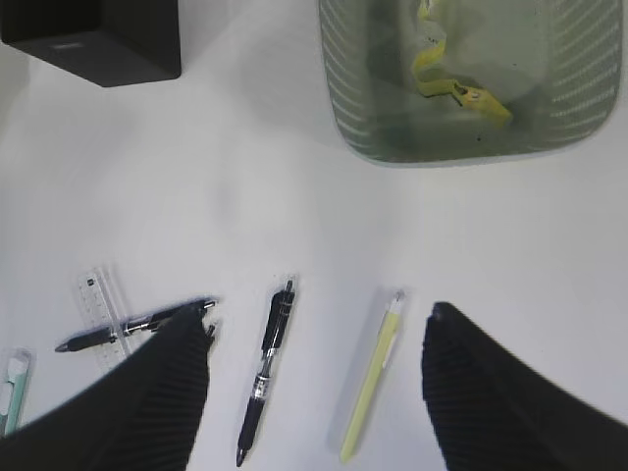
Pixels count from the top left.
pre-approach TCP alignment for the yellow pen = Right by 58 mm, down by 139 mm.
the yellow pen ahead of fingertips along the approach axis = 175 mm.
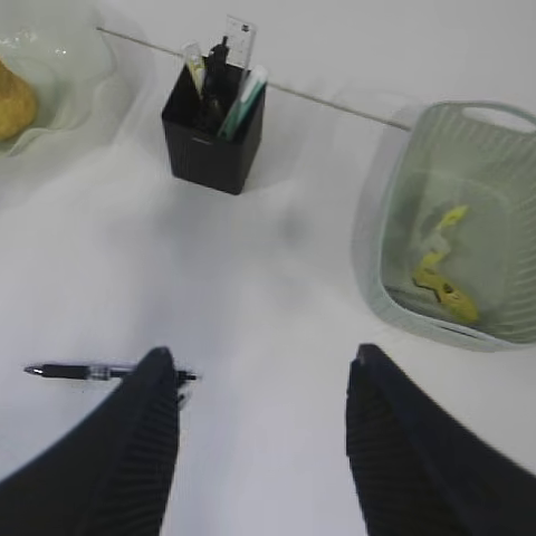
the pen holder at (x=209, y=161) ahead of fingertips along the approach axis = 396 mm.
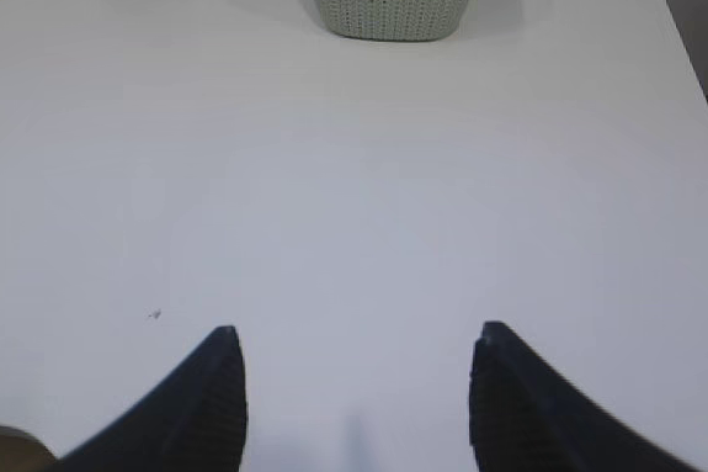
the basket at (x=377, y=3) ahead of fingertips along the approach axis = 425 mm.
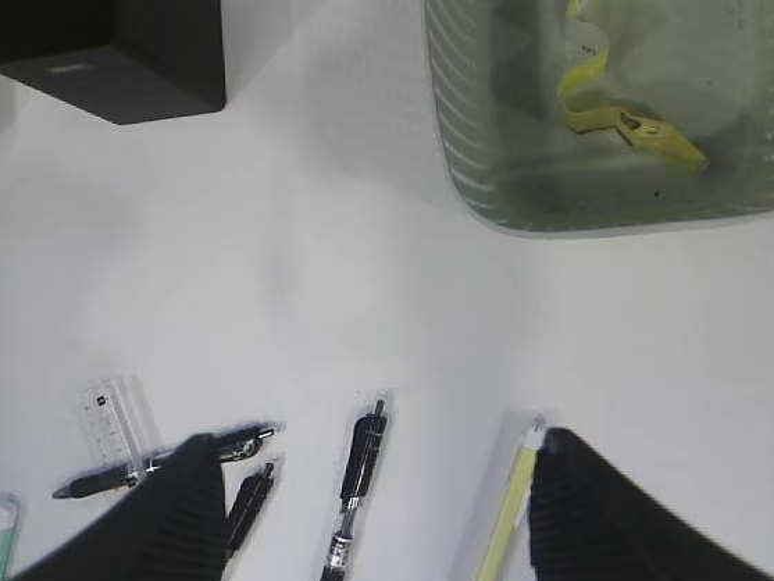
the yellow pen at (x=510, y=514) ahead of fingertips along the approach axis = 162 mm.
